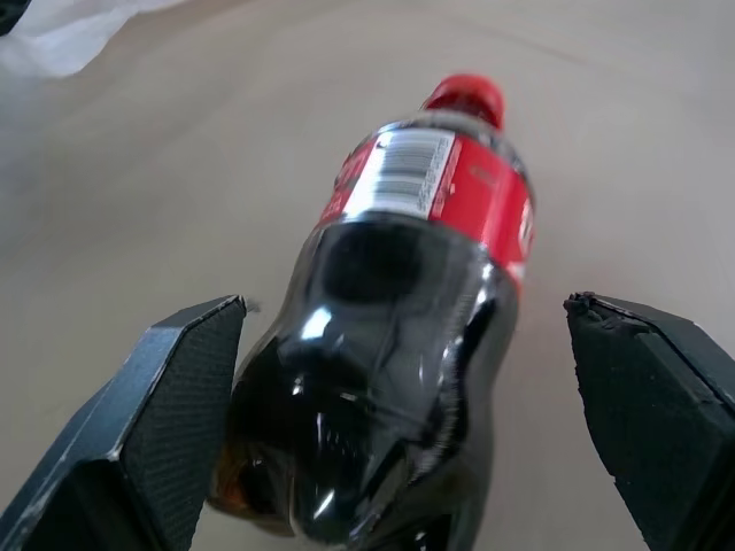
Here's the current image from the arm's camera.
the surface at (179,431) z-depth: 6.9 centimetres
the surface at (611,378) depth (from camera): 8.0 centimetres
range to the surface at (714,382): 6.2 centimetres
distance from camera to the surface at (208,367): 8.1 centimetres
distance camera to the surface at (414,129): 12.9 centimetres
